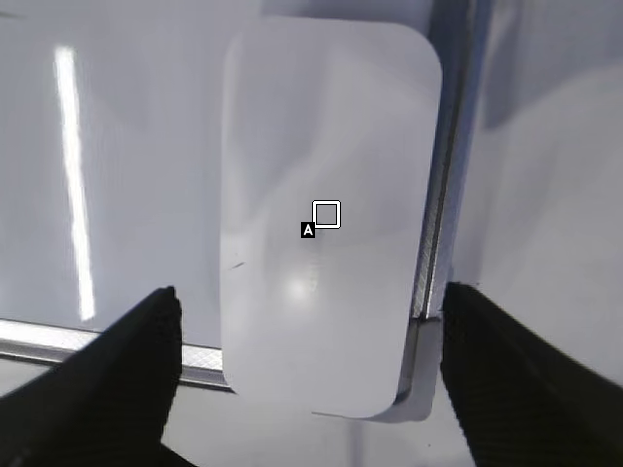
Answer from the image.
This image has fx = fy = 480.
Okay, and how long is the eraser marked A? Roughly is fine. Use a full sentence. Based on the photo, the length of the eraser marked A is estimated at 13 cm.
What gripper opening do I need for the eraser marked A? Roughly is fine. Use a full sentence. For the eraser marked A, the width is 6 cm.
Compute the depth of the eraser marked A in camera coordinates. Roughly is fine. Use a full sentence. The camera's distance to the eraser marked A comes out to 14 cm.
